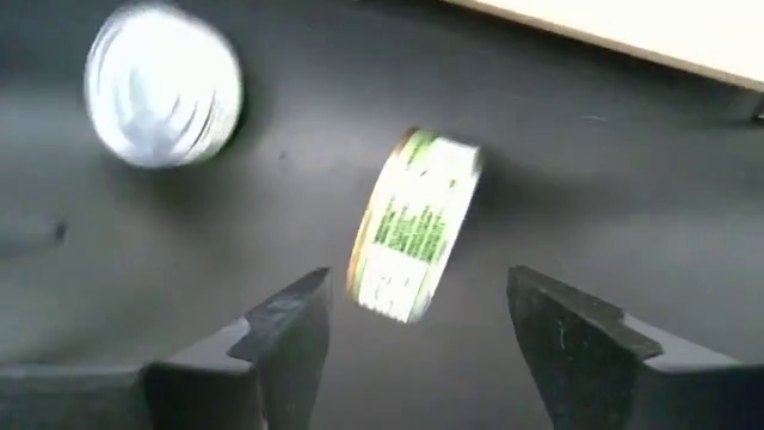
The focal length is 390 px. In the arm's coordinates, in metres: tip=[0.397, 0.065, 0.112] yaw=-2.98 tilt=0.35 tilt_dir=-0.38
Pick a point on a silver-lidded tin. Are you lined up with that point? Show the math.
Silver-lidded tin: at (162, 73)
Going straight down, the gripper lands at: (470, 214)
Error right in the image ≈ -0.167 m
Error up in the image ≈ 0.076 m
Image right, in the arm's axes = (cos(yaw), sin(yaw)) = (cos(-2.98), sin(-2.98)) = (-0.987, -0.161)
Image up, in the arm's axes = (-sin(yaw), cos(yaw)) = (0.161, -0.987)
Move = error right * image right + error up * image up = -0.167 * (-0.987, -0.161) + 0.076 * (0.161, -0.987) = (0.177, -0.048) m
Target = tip + move = (0.397, 0.065) + (0.177, -0.048) = (0.574, 0.017) m
Length of the move = sqrt(0.177^2 + (-0.048)^2) = 0.183 m
Lined up (within 0.02 m)? 0.183 >= 0.02, so no
